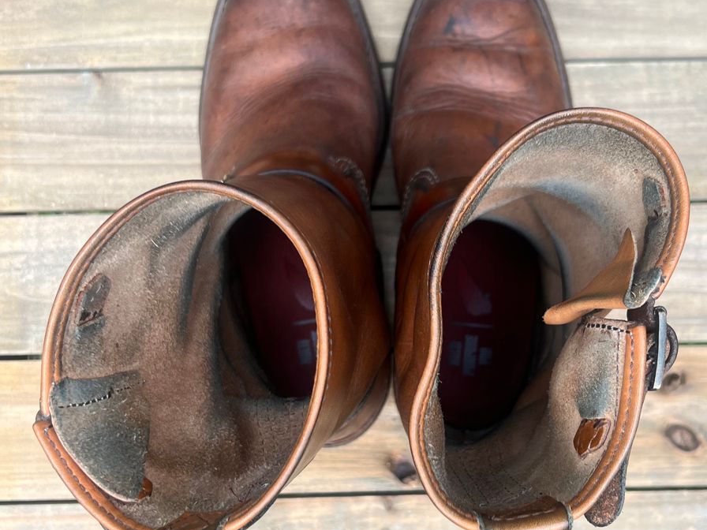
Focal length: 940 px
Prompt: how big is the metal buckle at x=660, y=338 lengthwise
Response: I'd put the metal buckle at x=660, y=338 at 3.5 centimeters.

